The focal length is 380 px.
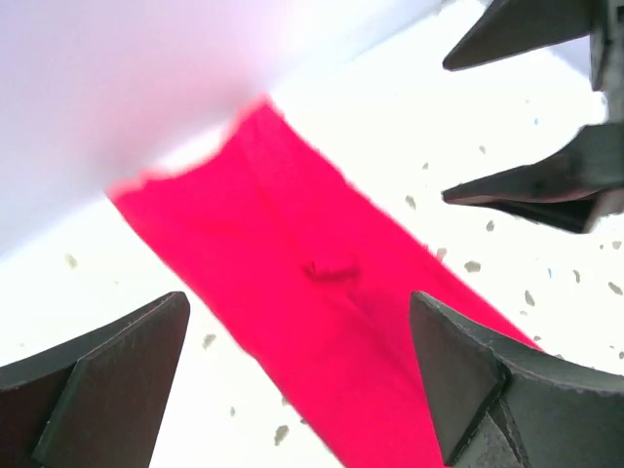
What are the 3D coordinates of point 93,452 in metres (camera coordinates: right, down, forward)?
(-0.051, 0.049, 0.085)

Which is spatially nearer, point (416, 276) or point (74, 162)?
point (74, 162)

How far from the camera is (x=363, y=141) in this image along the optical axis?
48.4 centimetres

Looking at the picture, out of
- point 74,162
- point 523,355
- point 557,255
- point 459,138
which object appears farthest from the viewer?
point 459,138

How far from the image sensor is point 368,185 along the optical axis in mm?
457

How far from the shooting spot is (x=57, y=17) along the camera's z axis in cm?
24.7

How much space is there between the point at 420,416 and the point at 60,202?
1.309 ft

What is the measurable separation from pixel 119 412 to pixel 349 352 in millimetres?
291

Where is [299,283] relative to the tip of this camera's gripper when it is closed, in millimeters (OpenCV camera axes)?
(-11, 23, 241)

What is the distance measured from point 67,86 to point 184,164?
0.159 meters

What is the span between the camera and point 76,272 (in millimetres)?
373

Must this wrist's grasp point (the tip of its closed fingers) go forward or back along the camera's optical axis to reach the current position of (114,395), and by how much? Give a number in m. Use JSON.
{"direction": "back", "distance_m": 0.055}

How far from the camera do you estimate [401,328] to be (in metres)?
0.384

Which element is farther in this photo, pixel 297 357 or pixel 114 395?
pixel 297 357

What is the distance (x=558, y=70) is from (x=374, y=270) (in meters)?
0.470

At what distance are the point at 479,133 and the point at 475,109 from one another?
0.042 m

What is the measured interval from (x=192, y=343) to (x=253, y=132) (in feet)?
0.820

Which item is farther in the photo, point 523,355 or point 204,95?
point 204,95

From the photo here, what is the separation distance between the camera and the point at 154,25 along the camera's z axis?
0.984 ft

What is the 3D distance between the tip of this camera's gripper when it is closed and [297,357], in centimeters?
23.0

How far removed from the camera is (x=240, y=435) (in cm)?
33.2

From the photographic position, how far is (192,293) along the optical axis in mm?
378

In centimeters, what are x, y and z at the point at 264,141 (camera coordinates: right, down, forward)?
(-6.4, -11.3, 45.2)

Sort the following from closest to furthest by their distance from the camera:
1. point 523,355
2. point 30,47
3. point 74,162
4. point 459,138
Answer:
point 523,355 < point 30,47 < point 74,162 < point 459,138

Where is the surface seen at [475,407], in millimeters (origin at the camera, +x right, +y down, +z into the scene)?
(37, 40, 89)

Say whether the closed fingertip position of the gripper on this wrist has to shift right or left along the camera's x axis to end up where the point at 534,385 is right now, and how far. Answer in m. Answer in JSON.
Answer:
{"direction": "right", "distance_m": 0.046}

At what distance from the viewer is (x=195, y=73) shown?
0.368 meters
